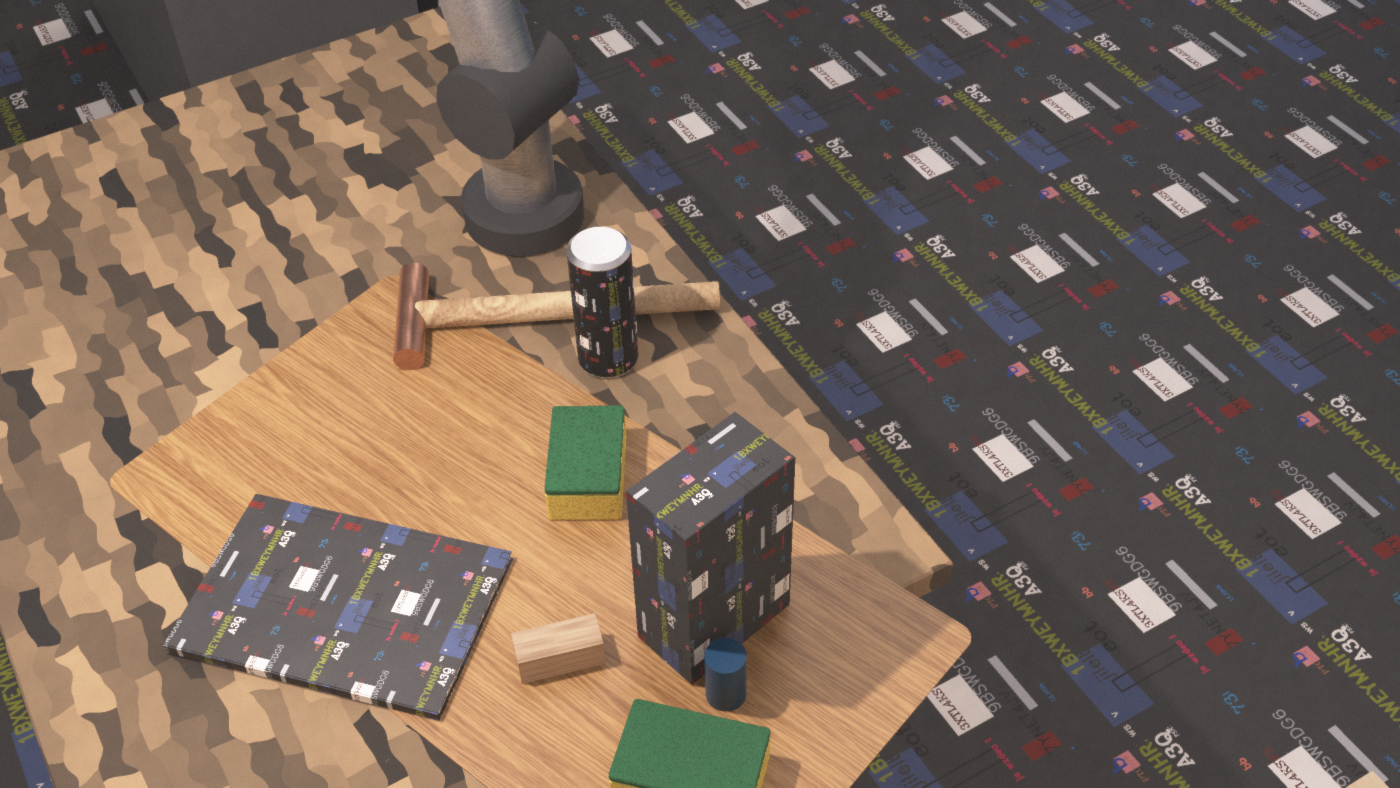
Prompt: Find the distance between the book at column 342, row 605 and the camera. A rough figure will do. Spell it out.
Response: one hundred twenty-one centimetres

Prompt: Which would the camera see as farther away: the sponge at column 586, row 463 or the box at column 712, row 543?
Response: the sponge

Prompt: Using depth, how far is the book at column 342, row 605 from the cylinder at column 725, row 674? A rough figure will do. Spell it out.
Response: thirty-one centimetres

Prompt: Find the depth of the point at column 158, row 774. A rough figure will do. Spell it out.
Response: one hundred thirteen centimetres

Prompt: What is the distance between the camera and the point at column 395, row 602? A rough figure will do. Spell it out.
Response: one hundred twenty-two centimetres

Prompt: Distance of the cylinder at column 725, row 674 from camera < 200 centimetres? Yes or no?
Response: yes

